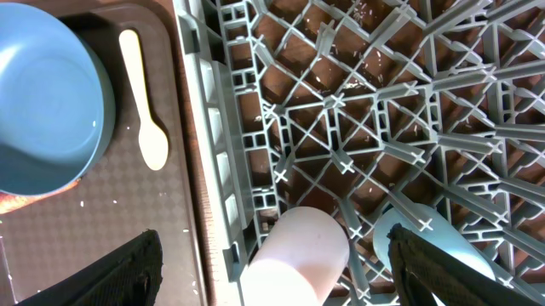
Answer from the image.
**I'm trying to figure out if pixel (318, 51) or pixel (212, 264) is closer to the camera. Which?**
Pixel (318, 51).

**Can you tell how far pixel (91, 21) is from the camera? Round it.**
0.32 m.

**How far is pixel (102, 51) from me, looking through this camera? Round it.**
0.32 m.

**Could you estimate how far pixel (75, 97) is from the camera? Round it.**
0.33 m.

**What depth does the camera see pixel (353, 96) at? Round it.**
0.28 m.

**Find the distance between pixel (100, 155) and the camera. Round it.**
0.31 m.

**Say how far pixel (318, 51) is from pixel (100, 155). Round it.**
0.27 m.

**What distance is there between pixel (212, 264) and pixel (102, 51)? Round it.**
0.29 m.

